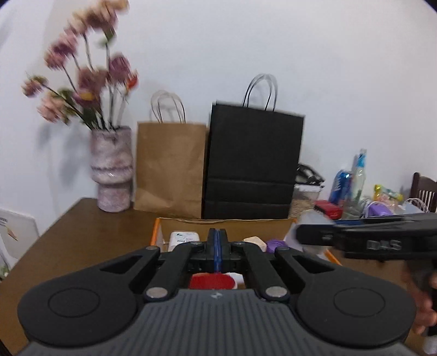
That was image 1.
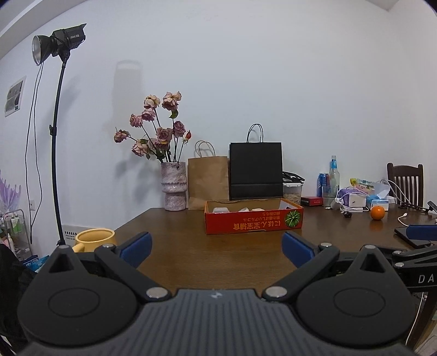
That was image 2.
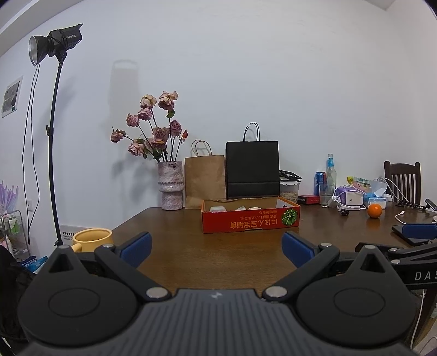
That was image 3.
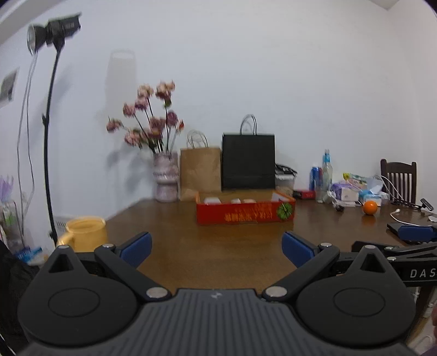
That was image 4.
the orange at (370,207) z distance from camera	62.9 cm
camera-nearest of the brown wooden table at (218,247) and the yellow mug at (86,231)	The yellow mug
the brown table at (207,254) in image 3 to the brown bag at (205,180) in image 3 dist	57.2 cm
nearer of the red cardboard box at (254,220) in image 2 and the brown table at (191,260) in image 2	The brown table
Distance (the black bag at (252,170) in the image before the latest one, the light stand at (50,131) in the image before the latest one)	102.9 cm
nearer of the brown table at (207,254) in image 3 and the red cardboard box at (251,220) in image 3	The brown table
